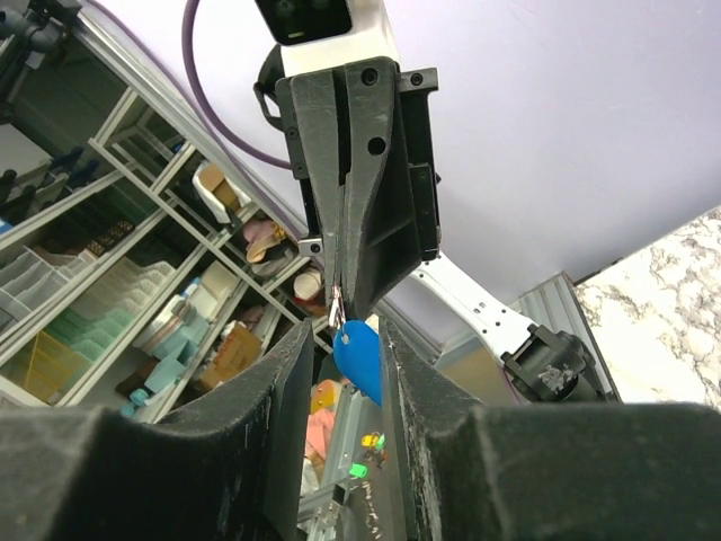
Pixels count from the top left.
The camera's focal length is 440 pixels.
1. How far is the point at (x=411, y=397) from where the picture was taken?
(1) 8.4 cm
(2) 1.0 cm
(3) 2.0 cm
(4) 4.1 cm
(1) 8.4 cm
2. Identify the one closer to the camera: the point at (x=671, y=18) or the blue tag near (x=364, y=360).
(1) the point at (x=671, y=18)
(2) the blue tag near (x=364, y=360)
(2) the blue tag near (x=364, y=360)
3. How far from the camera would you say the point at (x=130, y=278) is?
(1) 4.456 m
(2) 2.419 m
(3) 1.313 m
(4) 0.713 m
(2) 2.419 m
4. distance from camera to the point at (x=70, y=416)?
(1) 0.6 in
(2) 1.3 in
(2) 1.3 in
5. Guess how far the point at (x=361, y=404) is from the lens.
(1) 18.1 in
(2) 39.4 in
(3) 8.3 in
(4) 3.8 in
(2) 39.4 in
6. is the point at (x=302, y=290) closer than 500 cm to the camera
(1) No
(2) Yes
(2) Yes
